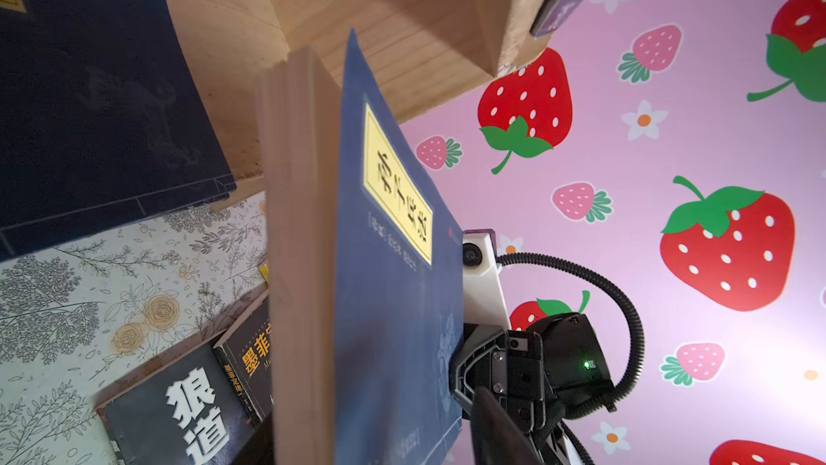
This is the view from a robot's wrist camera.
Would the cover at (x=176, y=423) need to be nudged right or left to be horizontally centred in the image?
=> Right
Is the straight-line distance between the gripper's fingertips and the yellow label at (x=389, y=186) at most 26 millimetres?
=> Nope
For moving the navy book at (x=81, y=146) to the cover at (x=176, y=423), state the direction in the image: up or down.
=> Down
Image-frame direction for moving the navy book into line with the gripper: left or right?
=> Right
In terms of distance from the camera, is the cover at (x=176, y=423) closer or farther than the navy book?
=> Farther
